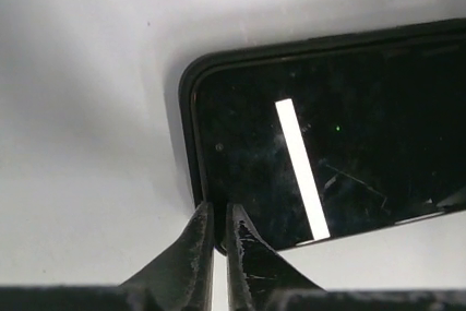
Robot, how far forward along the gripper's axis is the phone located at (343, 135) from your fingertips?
28 millimeters.
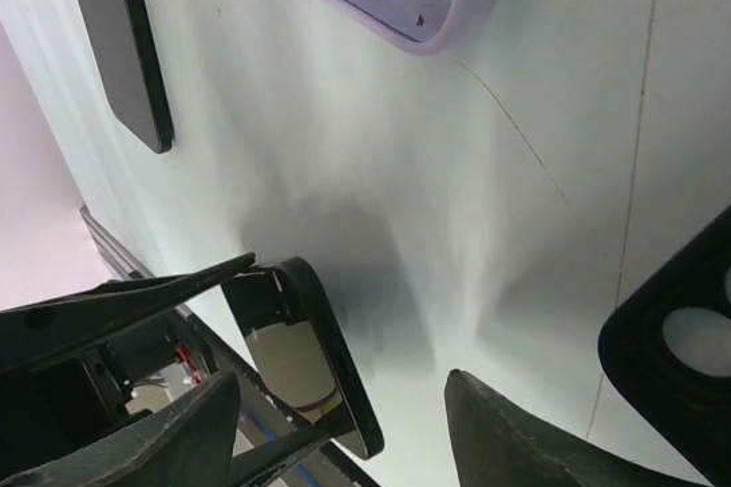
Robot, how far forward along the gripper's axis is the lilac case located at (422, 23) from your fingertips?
48 millimeters.
